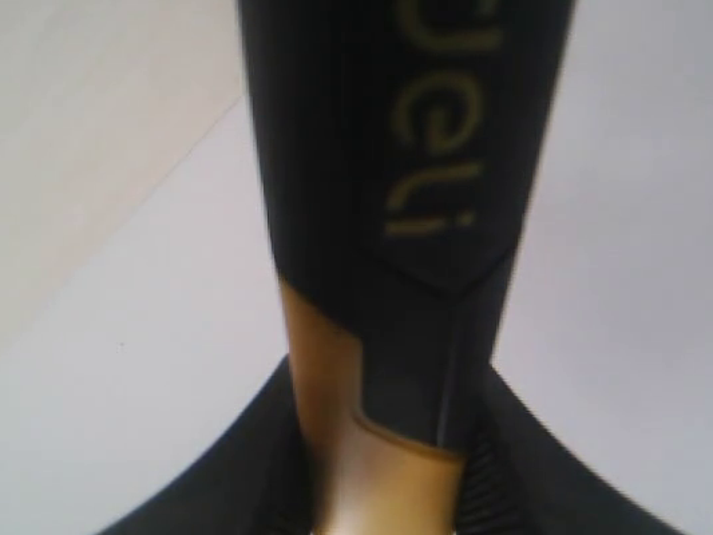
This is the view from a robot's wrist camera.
Prompt: Depth of point [165, 448] from the viewer?
Options: 26.9cm | 55.5cm
Response: 55.5cm

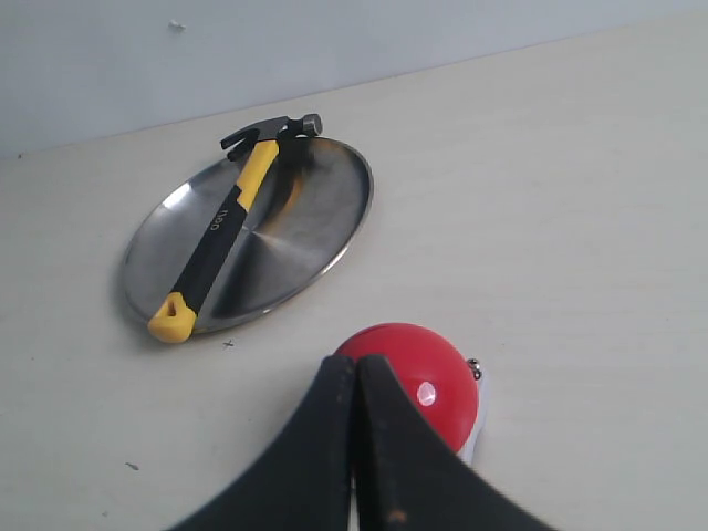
Prompt: Depth of point [603, 279] from the viewer?
Options: 10.2cm | 35.9cm | 19.2cm
Response: 35.9cm

